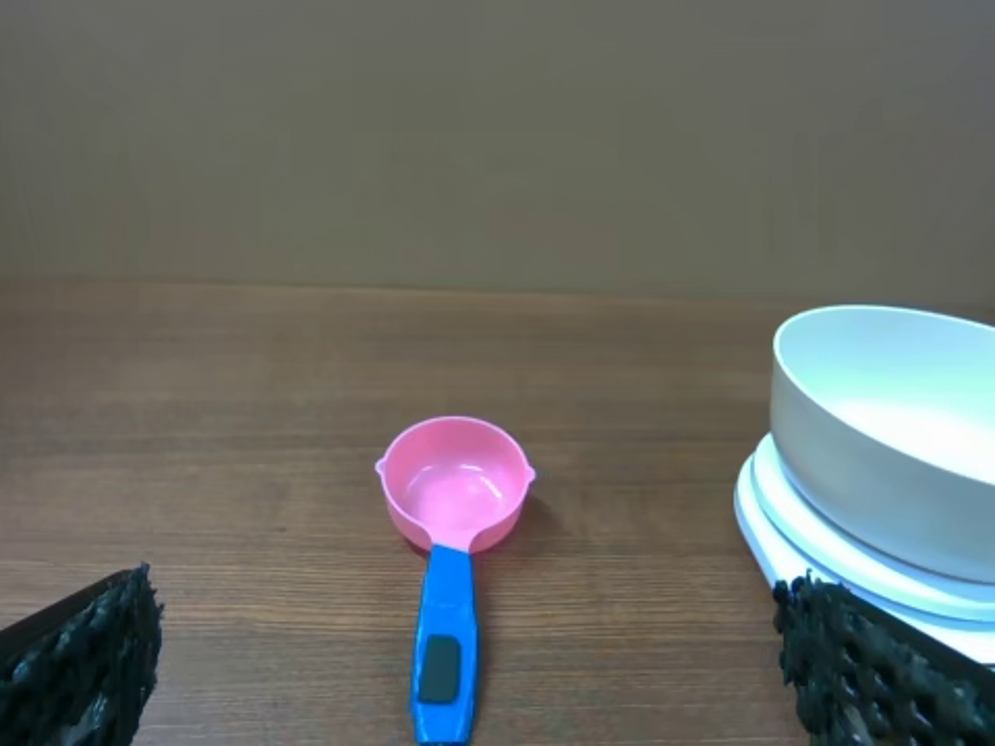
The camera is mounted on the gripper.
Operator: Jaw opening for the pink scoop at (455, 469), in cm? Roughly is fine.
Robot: 8 cm
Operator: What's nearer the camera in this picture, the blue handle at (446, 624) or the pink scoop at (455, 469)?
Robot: the blue handle
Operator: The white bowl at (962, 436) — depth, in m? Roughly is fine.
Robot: 0.36 m
